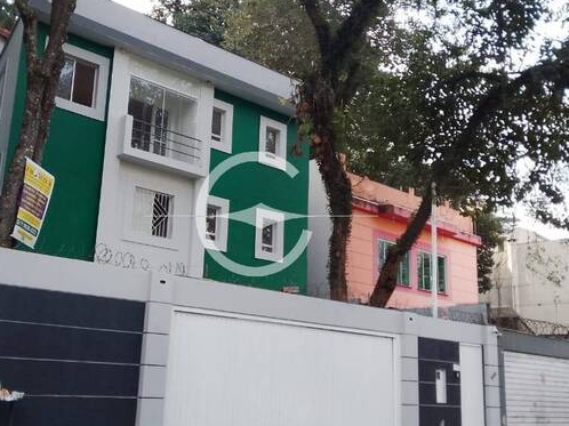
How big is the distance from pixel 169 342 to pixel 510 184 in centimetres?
1031

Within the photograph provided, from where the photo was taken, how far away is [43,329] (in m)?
11.4

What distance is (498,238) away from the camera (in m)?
35.7

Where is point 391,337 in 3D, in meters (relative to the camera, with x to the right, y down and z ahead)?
(2.54, 2.96, 17.22)

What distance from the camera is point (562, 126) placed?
61.0ft

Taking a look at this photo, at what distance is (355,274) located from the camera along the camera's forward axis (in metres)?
23.2

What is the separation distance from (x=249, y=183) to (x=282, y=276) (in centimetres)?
291

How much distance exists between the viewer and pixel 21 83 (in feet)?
56.9

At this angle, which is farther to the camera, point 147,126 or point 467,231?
point 467,231

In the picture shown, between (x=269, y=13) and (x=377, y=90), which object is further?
(x=269, y=13)

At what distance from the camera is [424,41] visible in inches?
728

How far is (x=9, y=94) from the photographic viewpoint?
1783 cm

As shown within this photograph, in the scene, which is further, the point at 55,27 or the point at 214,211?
the point at 214,211

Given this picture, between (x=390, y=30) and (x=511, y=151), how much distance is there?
26.7 ft

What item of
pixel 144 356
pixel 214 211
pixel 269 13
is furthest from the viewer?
pixel 269 13

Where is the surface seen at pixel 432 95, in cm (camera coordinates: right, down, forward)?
(372, -296, 1832)

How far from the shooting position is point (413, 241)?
18491mm

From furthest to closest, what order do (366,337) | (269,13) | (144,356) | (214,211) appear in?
(269,13), (214,211), (366,337), (144,356)

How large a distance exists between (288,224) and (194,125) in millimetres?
4257

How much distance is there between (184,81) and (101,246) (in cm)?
543

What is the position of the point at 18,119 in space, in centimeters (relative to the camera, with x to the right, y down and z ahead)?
(-633, -223, 1700)

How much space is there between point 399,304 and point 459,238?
4.46 meters

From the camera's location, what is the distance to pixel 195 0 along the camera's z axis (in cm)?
3288
